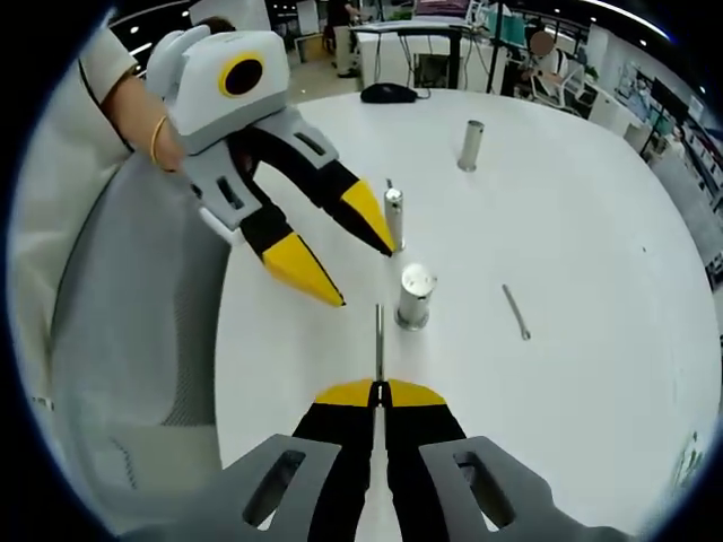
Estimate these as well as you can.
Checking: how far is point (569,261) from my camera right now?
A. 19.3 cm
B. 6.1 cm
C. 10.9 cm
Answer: A
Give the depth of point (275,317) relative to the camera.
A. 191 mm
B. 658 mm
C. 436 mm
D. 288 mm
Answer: A
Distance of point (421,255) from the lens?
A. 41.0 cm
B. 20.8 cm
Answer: B
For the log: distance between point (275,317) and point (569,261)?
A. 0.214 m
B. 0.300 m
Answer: B
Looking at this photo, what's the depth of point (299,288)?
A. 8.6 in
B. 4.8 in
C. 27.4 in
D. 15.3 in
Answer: B
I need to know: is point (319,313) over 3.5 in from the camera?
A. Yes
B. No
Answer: A
